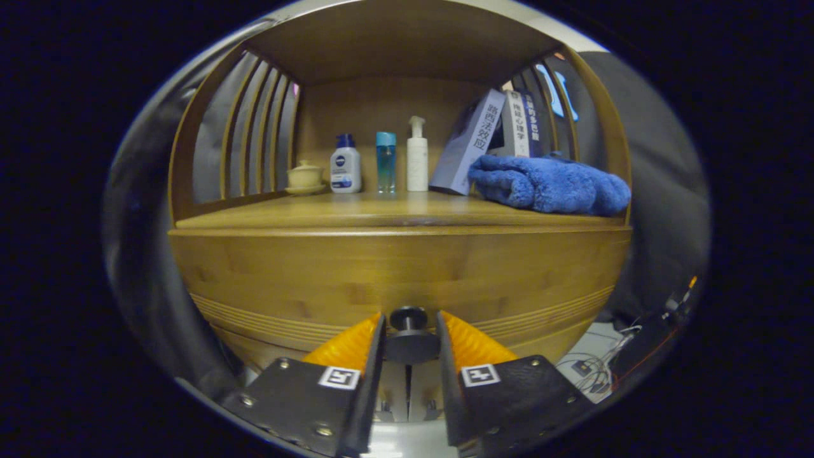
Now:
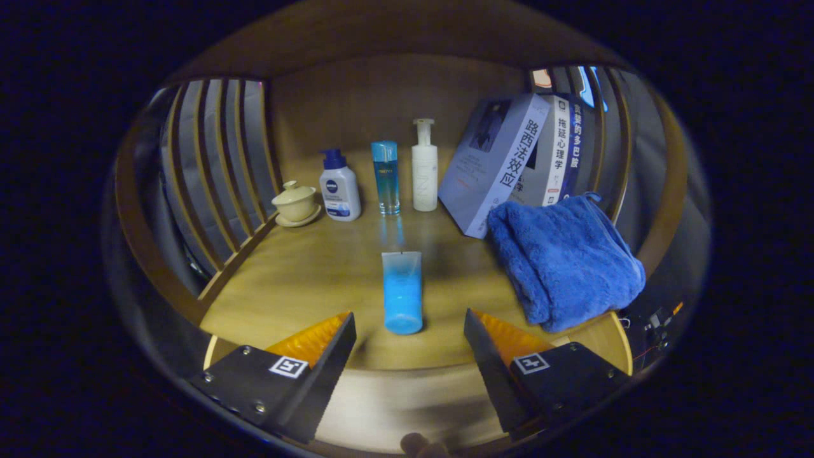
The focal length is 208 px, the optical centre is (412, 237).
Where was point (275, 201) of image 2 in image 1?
[288, 171]
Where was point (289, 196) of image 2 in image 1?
[302, 167]
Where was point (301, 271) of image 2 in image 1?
[300, 202]
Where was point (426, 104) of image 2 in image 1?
[420, 113]
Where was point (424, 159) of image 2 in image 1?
[416, 147]
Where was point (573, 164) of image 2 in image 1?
[535, 137]
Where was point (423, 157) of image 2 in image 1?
[416, 145]
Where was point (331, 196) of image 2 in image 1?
[338, 169]
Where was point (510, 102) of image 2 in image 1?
[478, 101]
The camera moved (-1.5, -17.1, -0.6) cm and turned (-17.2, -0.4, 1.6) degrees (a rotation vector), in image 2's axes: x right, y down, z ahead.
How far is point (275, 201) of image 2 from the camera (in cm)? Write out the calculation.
In image 1: (288, 171)
Lens distortion: too large to triangulate
Depth by eye ≈ 29.0 cm
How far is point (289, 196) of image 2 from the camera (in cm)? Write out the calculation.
In image 1: (302, 167)
Lens distortion: too large to triangulate
Depth by eye ≈ 29.4 cm
